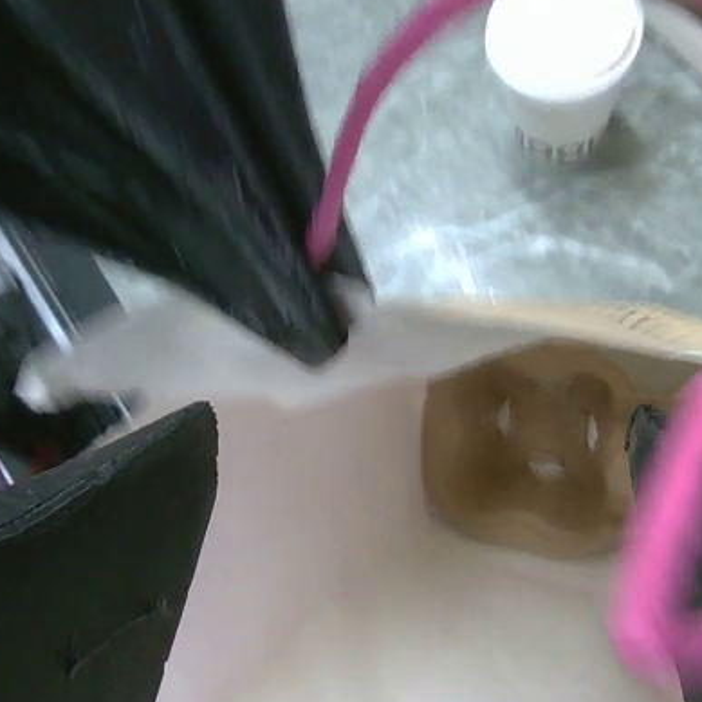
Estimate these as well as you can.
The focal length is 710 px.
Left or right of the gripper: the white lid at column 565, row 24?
Going by the photo, right.
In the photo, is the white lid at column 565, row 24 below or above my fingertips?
In the photo, the white lid at column 565, row 24 is above the fingertips.
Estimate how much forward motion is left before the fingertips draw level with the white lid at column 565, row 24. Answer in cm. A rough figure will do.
Still 31 centimetres.
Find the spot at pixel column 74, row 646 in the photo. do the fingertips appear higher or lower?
The fingertips are higher in the photo.
